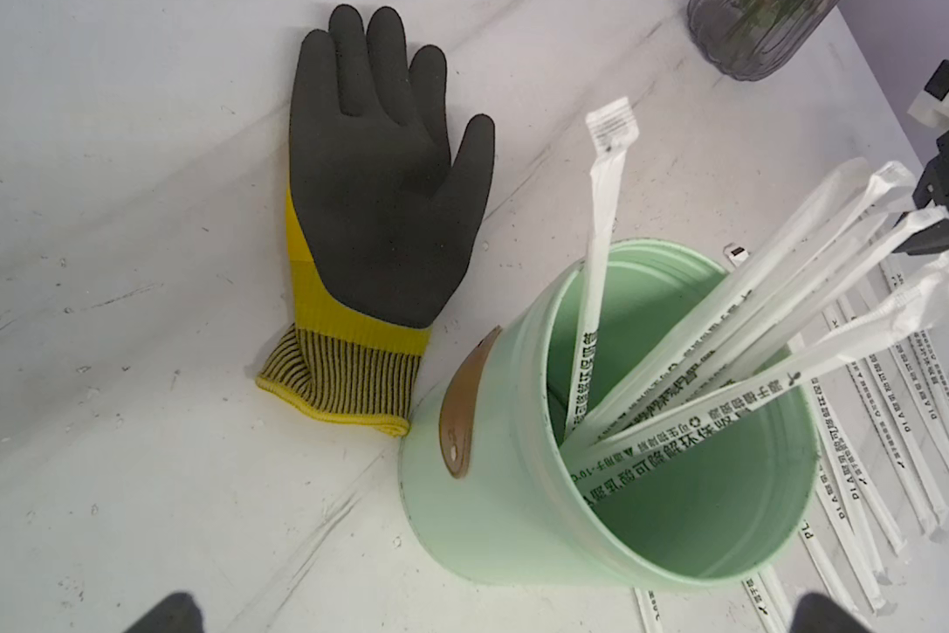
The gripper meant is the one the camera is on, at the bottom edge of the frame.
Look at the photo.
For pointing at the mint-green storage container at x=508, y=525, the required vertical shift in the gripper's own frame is down.
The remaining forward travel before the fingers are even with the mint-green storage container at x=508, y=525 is 3in.
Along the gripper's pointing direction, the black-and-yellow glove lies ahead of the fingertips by 10in.
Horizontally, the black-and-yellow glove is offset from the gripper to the left.
